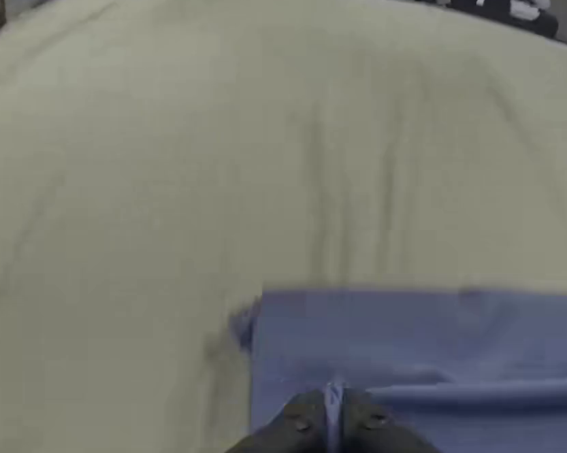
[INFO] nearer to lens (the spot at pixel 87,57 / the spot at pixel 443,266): the spot at pixel 443,266
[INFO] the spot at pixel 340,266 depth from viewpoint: 22.5 centimetres
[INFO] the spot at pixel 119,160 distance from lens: 29.3 centimetres
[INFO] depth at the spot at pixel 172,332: 18.8 centimetres
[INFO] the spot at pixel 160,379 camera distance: 17.0 centimetres
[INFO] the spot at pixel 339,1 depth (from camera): 75.1 centimetres
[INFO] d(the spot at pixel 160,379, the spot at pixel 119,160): 19.0 centimetres
